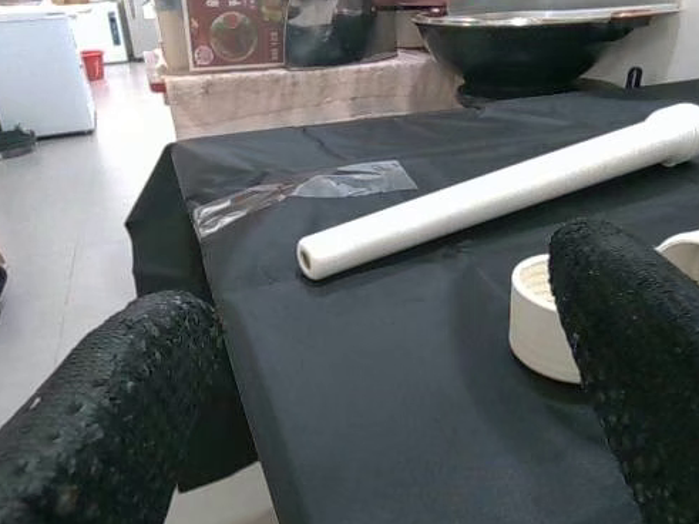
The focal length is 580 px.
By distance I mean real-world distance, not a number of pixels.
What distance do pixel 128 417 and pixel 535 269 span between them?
234mm

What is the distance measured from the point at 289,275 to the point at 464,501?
0.604ft

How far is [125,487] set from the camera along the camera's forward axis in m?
0.07

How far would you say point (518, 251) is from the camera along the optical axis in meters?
0.37

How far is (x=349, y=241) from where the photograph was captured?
13.81 inches

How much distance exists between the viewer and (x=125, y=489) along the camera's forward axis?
0.227 ft

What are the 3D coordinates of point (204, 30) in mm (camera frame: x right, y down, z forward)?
(-281, -448, 1113)

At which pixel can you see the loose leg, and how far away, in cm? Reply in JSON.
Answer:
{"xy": [506, 187], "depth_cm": 40.6}

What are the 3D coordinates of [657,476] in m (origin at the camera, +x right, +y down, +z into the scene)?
(0.038, 0.027, 0.072)

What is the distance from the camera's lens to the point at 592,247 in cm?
9.2

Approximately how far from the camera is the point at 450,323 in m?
0.30

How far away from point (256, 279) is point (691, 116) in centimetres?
40.9

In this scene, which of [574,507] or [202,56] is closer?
[574,507]

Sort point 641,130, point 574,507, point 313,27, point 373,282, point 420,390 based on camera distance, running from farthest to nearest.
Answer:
point 313,27 → point 641,130 → point 373,282 → point 420,390 → point 574,507

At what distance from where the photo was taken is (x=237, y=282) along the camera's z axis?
35.1cm

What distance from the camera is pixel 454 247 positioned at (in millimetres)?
380

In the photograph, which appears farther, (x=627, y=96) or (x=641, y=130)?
(x=627, y=96)

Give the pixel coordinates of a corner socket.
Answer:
(548, 321)

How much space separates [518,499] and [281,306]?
0.541 feet
